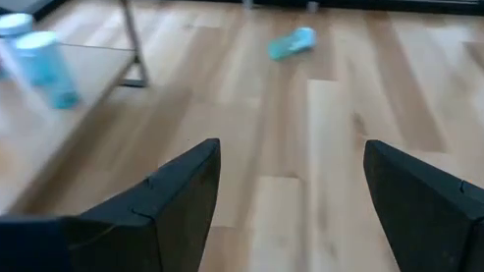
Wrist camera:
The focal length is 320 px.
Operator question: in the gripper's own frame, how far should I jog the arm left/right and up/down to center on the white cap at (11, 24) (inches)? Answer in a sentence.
The gripper should go 8.9 in to the left and 1.0 in up.

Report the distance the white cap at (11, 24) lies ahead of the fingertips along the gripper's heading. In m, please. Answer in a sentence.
Only counting the approach direction, the white cap at (11, 24) is forward of the fingertip plane by 0.170 m.

